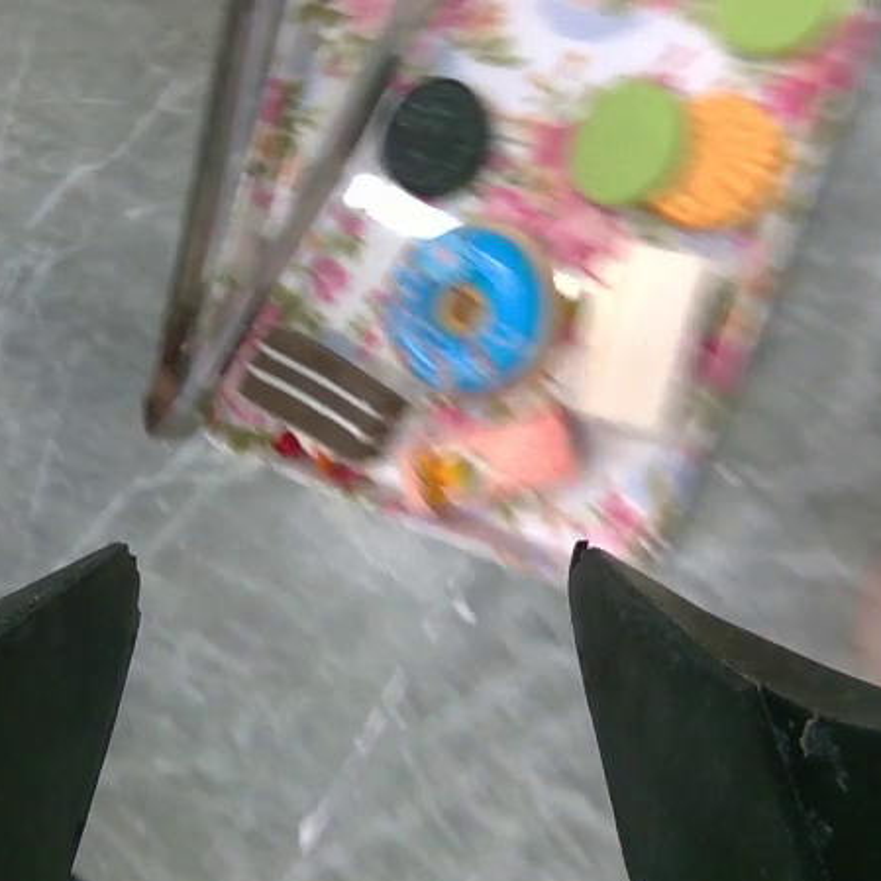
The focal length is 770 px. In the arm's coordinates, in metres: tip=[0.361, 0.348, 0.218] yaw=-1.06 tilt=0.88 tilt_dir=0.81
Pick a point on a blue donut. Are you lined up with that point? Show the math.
Blue donut: at (471, 305)
Going straight down, the gripper lands at: (504, 499)
Offset right in the picture: about -0.013 m
Offset up in the picture: about 0.074 m
Picture right, in the arm's axes = (cos(yaw), sin(yaw)) = (cos(-1.06), sin(-1.06)) = (0.489, -0.872)
Picture up, in the arm's axes = (-sin(yaw), cos(yaw)) = (0.872, 0.489)
Move = offset right * picture right + offset up * picture up = -0.013 * (0.489, -0.872) + 0.074 * (0.872, 0.489) = (0.058, 0.048) m
New position = tip + move = (0.361, 0.348) + (0.058, 0.048) = (0.419, 0.396) m
Length of the move = sqrt(0.058^2 + 0.048^2) = 0.075 m
Lined up (within 0.02 m)? 0.075 >= 0.02, so no
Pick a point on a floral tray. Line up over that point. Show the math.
Floral tray: at (536, 57)
Going straight down, the gripper lands at: (504, 499)
Offset right in the picture: about 0.007 m
Offset up in the picture: about 0.175 m
Picture right, in the arm's axes = (cos(yaw), sin(yaw)) = (cos(-1.06), sin(-1.06)) = (0.489, -0.872)
Picture up, in the arm's axes = (-sin(yaw), cos(yaw)) = (0.872, 0.489)
Move = offset right * picture right + offset up * picture up = 0.007 * (0.489, -0.872) + 0.175 * (0.872, 0.489) = (0.156, 0.079) m
New position = tip + move = (0.361, 0.348) + (0.156, 0.079) = (0.517, 0.427) m
Length of the move = sqrt(0.156^2 + 0.079^2) = 0.175 m
Already lined up (within 0.02 m)? 0.175 >= 0.02, so no
